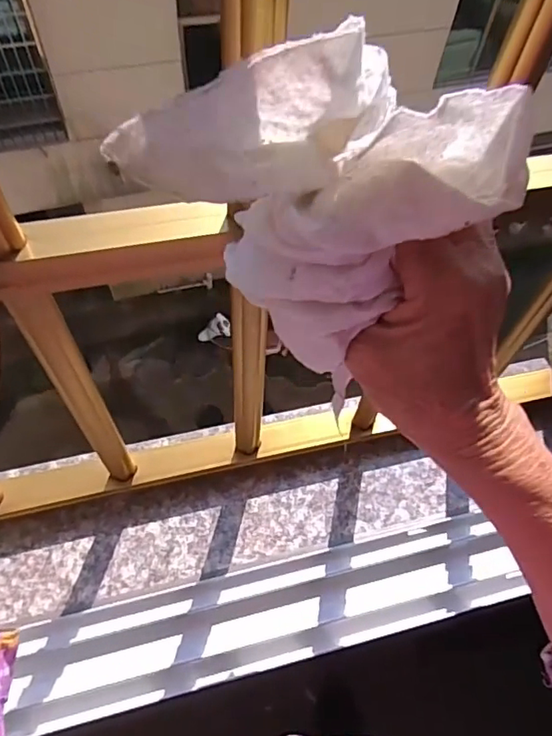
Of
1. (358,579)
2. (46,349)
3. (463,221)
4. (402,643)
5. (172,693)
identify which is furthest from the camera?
(402,643)

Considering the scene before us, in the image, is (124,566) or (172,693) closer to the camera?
(172,693)

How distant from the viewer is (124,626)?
464 millimetres

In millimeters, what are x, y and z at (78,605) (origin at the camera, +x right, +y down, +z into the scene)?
(-177, 212, 478)

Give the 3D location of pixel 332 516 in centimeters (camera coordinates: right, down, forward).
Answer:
(5.7, 14.8, 53.1)

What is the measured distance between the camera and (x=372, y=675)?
65.6 centimetres

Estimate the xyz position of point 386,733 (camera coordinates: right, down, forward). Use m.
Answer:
(0.130, 0.433, 0.632)

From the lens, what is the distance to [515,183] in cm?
20.3

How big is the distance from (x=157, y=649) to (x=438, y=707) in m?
0.36

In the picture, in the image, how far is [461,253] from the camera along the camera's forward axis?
0.21 meters

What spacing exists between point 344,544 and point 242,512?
4.11 inches

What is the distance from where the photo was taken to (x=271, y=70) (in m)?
0.17

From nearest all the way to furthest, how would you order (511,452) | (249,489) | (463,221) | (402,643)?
1. (463,221)
2. (511,452)
3. (249,489)
4. (402,643)

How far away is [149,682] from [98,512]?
0.538ft

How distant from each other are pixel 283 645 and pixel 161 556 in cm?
13.9

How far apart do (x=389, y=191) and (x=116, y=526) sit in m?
0.45

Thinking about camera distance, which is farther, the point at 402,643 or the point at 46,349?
the point at 402,643

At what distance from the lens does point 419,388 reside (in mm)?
226

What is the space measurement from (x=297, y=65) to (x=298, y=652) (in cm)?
43.5

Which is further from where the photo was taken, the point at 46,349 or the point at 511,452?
the point at 46,349

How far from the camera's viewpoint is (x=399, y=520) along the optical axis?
53.0cm

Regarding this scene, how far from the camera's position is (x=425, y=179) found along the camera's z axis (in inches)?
7.08

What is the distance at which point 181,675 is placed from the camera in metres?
0.43
